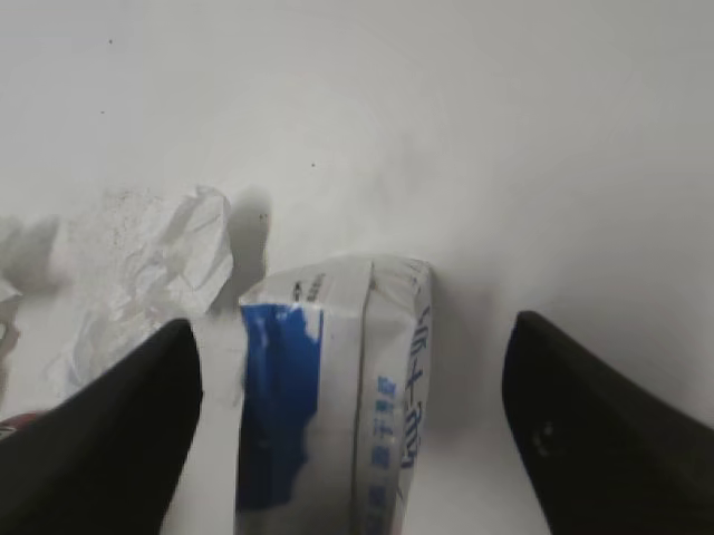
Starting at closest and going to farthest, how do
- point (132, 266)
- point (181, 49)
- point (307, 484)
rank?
point (307, 484)
point (132, 266)
point (181, 49)

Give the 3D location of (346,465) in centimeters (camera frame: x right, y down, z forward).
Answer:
(-0.3, 4.4, 11.1)

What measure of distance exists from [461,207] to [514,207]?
0.063 feet

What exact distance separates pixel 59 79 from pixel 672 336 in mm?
252

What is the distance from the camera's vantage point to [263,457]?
11.0 centimetres

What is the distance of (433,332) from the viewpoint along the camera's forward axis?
20.6 centimetres

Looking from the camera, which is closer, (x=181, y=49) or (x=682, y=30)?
(x=682, y=30)

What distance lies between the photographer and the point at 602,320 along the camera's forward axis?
199mm

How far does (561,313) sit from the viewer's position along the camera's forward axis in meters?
0.20

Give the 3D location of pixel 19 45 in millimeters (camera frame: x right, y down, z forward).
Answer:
(-137, -82, 223)

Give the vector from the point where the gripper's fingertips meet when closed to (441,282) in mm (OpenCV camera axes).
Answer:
(32, -12, 84)

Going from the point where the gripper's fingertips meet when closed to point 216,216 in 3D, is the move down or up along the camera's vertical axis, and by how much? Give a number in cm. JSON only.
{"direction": "up", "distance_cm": 3.6}

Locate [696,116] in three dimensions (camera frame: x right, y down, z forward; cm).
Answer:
(11.8, -4.6, 19.2)

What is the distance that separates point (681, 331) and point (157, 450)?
17.8cm

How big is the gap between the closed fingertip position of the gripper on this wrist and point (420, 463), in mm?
107

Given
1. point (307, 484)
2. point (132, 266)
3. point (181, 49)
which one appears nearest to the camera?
point (307, 484)

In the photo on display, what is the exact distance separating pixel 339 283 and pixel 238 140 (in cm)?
11.8

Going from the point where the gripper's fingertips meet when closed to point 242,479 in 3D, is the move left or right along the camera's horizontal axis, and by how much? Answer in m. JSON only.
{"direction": "left", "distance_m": 0.022}

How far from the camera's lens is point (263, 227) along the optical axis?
213 mm

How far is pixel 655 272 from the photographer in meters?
0.20

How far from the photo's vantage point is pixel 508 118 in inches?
7.89

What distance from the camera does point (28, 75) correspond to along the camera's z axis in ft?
0.73

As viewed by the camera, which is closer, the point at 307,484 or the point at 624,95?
the point at 307,484

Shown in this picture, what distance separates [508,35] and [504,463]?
0.16 metres

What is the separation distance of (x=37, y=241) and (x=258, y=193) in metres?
0.10

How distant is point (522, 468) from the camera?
0.20m
